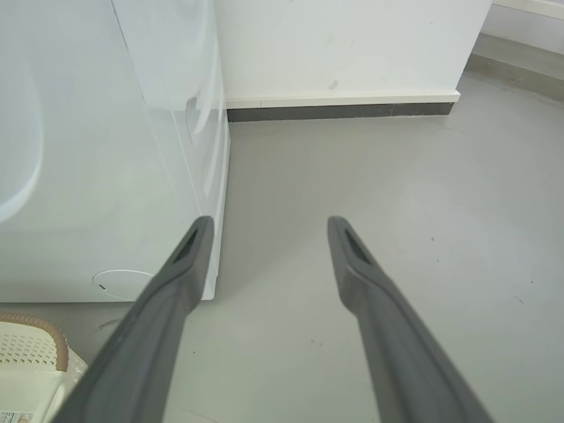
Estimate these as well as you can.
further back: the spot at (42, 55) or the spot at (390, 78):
the spot at (390, 78)
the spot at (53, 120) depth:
21.3 centimetres
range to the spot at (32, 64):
18.1 centimetres
